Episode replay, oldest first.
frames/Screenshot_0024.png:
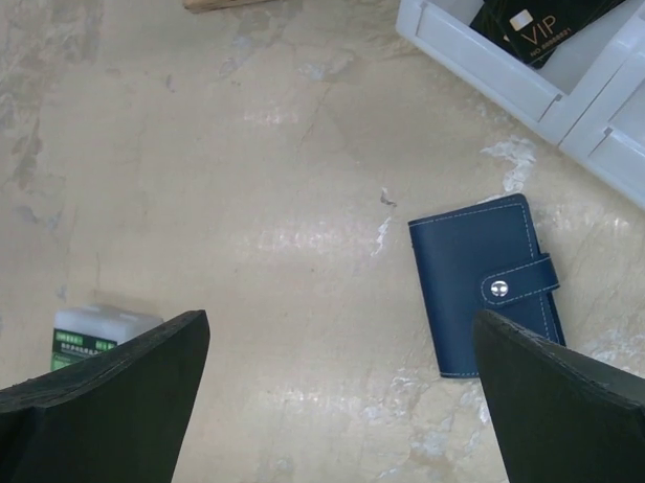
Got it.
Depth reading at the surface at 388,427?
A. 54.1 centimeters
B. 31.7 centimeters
B
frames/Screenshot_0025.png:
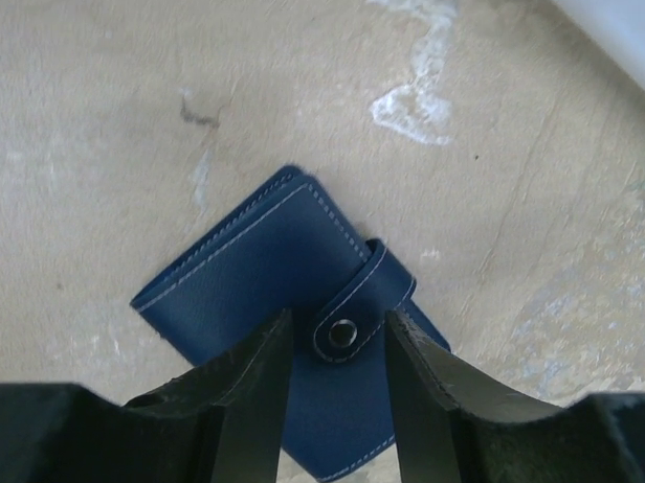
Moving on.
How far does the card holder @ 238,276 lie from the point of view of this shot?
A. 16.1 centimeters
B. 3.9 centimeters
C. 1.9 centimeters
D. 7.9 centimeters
A
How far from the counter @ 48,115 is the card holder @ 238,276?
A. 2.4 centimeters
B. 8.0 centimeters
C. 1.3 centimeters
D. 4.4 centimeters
B
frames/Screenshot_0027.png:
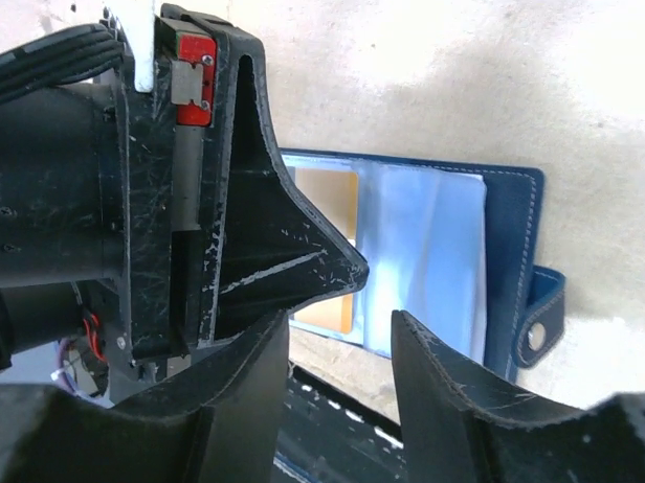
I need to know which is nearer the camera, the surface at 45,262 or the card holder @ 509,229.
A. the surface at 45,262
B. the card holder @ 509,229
A
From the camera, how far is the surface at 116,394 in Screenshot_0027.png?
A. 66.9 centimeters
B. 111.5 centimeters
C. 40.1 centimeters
C
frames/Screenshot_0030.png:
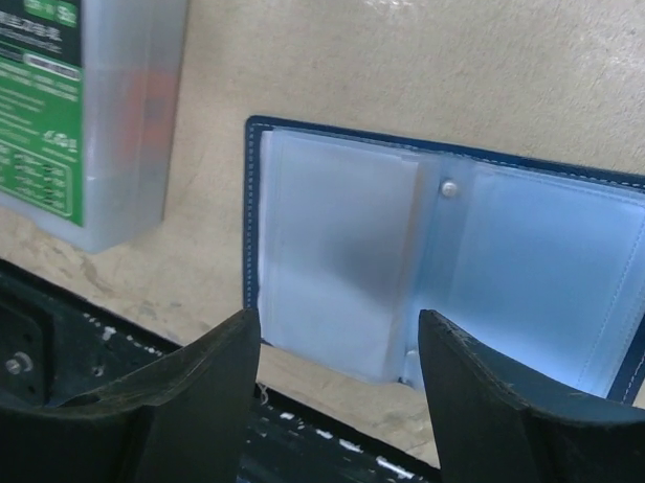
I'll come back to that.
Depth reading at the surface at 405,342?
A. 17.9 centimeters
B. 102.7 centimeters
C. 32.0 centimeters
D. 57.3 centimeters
A
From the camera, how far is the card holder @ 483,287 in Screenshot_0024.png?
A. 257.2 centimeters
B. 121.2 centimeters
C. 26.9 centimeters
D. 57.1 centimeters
C
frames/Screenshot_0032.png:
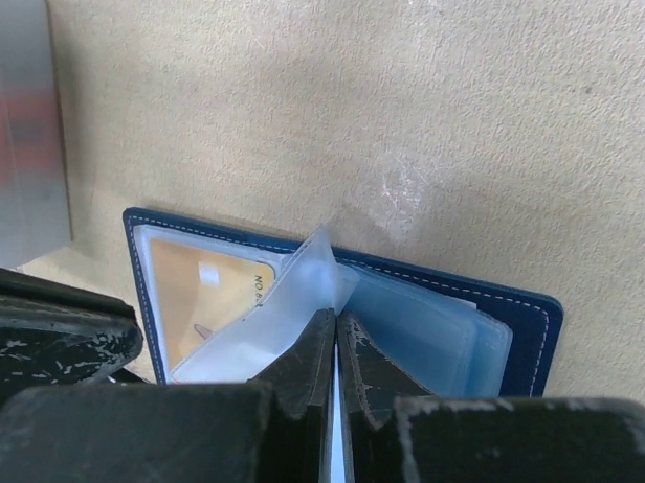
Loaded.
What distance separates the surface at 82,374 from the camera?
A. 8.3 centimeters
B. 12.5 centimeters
B
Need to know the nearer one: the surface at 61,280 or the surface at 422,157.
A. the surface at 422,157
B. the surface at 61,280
A
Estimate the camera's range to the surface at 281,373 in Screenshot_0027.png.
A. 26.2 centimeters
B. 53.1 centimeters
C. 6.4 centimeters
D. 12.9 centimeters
D
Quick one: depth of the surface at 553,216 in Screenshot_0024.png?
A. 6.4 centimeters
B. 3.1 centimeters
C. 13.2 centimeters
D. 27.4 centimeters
D
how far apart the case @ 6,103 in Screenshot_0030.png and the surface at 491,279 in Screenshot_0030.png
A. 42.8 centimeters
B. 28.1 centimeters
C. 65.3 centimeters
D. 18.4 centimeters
D
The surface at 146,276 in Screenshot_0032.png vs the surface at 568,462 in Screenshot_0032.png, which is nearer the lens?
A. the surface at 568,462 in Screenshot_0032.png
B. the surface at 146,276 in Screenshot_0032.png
A
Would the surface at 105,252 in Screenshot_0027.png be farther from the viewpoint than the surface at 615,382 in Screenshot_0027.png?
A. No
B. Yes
A
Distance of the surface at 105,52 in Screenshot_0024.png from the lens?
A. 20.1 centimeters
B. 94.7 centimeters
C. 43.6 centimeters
C
